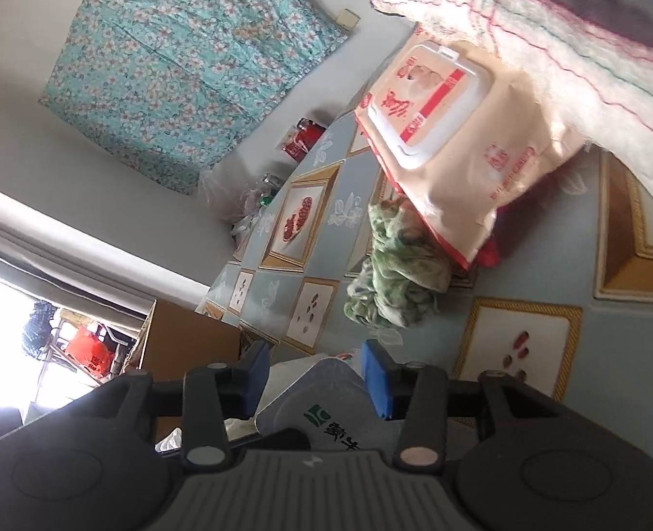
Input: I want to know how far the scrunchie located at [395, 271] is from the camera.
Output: 19.7cm
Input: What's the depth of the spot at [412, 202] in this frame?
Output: 20.4cm
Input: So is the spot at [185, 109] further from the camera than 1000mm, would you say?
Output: Yes
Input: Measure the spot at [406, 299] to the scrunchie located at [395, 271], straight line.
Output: 1.7cm
